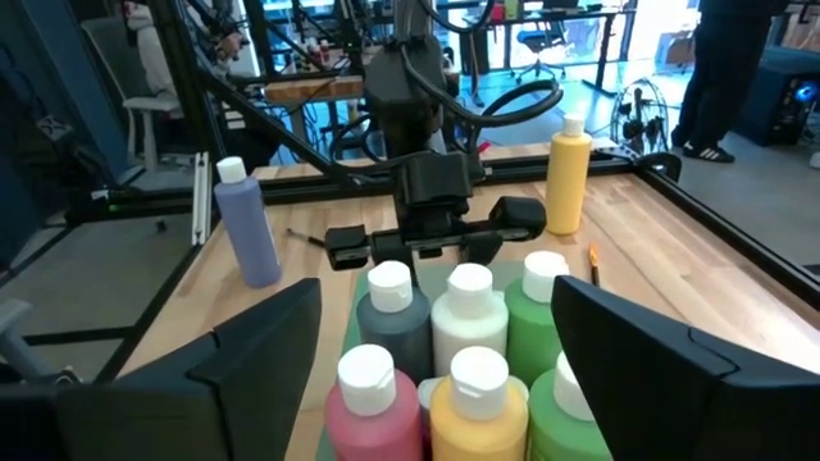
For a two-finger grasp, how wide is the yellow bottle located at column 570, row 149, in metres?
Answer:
0.048 m
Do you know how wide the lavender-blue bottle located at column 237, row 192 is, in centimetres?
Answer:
4.6 cm
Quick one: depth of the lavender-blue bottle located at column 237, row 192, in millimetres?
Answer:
462 mm
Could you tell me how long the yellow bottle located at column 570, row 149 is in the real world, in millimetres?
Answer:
164 mm
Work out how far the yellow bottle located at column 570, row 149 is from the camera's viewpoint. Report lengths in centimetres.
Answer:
52.3 cm
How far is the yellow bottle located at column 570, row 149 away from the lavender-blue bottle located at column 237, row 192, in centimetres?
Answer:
40.3 cm
